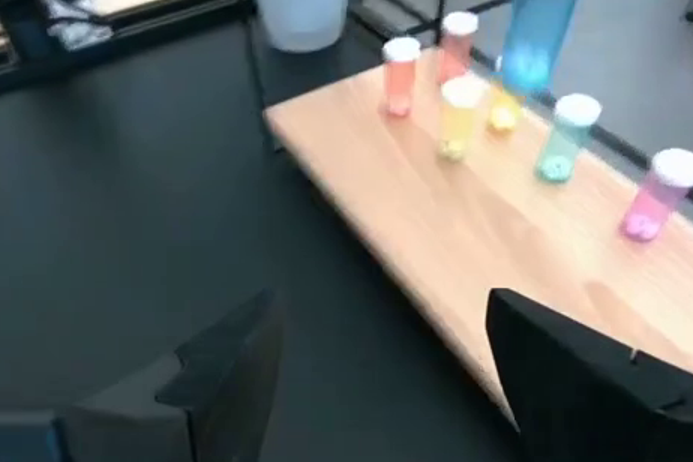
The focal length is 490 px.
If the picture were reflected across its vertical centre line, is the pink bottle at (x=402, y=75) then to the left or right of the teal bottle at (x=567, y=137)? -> Right
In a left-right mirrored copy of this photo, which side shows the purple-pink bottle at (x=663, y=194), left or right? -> Left
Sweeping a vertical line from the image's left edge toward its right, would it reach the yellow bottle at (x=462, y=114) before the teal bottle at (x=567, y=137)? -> Yes
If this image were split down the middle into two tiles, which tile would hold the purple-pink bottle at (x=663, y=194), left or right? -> Right
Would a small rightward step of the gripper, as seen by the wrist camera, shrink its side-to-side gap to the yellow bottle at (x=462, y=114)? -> Yes
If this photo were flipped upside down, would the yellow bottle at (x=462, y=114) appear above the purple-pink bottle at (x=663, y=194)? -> No
